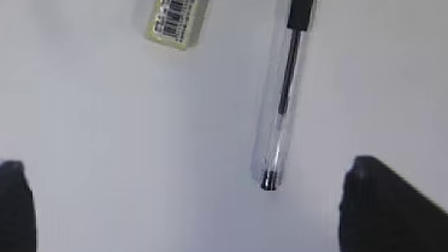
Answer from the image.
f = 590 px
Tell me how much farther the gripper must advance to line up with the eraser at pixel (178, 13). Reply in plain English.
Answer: Measured along the approach axis, the fingertips are short of the eraser at pixel (178, 13) by 0.177 m.
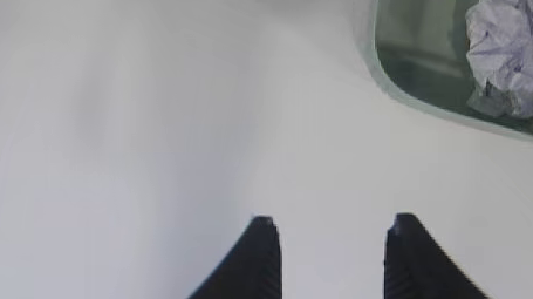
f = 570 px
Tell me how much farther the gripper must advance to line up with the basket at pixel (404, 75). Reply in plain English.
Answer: Measured along the approach axis, the fingertips are short of the basket at pixel (404, 75) by 0.254 m.
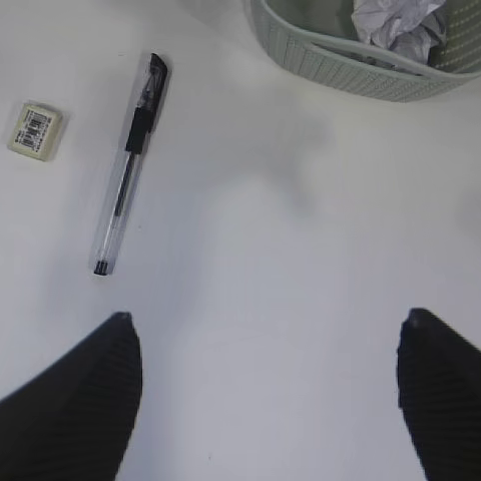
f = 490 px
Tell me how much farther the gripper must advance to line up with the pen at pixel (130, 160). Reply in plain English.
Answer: Measured along the approach axis, the fingertips are short of the pen at pixel (130, 160) by 0.217 m.
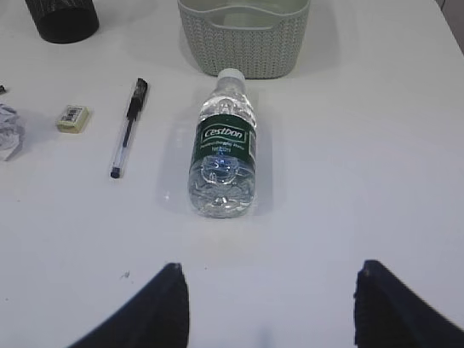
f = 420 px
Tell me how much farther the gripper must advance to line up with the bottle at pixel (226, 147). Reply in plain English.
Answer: Measured along the approach axis, the fingertips are short of the bottle at pixel (226, 147) by 0.254 m.
